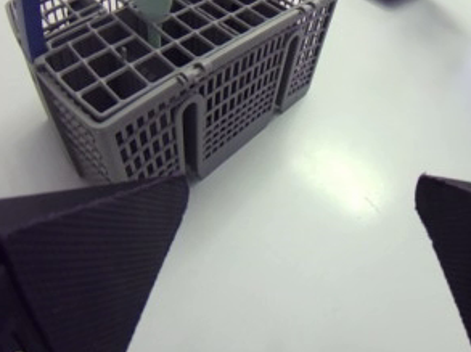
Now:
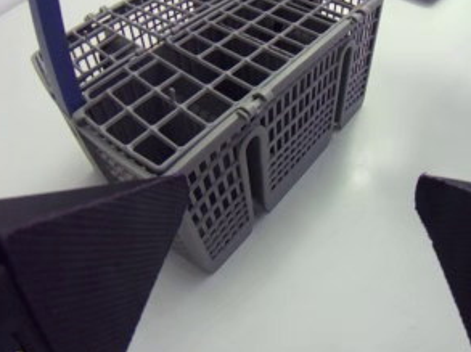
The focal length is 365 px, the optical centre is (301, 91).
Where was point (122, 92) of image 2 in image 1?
[81, 45]
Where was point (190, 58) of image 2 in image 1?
[146, 24]
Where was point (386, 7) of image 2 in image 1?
[342, 3]
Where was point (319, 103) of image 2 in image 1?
[260, 83]
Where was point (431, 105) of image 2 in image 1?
[375, 101]
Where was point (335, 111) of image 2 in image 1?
[276, 94]
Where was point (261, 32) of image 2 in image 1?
[214, 10]
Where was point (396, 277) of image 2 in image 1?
[321, 258]
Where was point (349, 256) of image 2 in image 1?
[279, 233]
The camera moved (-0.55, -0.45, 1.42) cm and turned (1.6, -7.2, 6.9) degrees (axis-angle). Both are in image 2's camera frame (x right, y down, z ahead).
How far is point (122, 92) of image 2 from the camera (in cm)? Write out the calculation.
Same point in image 1: (81, 45)
Lens distortion: too large to triangulate
Estimated depth ≈ 17.2 cm
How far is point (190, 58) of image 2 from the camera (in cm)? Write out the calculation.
Same point in image 1: (146, 24)
Lens distortion: too large to triangulate
Estimated depth ≈ 19.2 cm
